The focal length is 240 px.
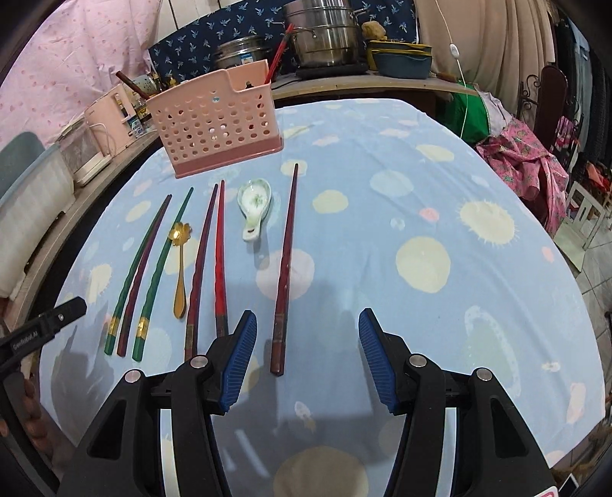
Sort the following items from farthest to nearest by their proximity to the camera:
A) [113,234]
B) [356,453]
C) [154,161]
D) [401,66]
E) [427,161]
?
[401,66] > [154,161] > [113,234] > [427,161] > [356,453]

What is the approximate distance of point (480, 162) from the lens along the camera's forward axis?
249 millimetres

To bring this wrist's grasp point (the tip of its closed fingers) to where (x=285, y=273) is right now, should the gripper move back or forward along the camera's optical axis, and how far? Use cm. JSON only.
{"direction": "forward", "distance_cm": 5.0}

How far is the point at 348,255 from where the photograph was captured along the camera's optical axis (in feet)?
0.59

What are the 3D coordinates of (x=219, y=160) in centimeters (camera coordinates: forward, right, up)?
(32.1, -13.4, 14.7)

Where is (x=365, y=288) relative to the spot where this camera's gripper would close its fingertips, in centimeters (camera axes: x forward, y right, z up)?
(3.1, 3.9, 1.5)

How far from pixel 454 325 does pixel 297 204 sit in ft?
0.58

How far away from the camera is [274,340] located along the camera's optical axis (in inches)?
5.71

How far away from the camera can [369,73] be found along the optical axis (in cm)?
70.1

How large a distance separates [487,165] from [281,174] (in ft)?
0.95

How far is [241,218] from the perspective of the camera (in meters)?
0.23

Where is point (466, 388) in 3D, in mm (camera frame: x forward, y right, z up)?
(62, 57, -47)

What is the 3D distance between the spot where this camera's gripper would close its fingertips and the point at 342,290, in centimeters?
4.2

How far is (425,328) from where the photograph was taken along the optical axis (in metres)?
0.13

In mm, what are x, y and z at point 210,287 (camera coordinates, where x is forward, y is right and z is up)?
(183, -80, -25)

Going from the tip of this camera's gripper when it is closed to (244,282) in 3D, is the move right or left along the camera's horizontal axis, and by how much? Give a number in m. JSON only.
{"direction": "left", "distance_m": 0.050}

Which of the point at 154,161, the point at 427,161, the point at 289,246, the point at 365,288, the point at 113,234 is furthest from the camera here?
the point at 154,161

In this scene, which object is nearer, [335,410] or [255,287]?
[335,410]

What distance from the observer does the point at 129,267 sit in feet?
0.72

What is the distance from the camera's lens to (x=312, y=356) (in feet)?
0.45

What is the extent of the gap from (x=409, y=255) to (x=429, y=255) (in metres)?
0.02

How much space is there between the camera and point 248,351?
0.10 meters

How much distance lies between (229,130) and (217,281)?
23.2cm

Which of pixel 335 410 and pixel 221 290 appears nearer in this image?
pixel 335 410

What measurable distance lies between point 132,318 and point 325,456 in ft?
0.64

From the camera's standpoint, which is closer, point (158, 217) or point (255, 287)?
point (255, 287)

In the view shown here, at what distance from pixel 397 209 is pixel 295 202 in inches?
3.93
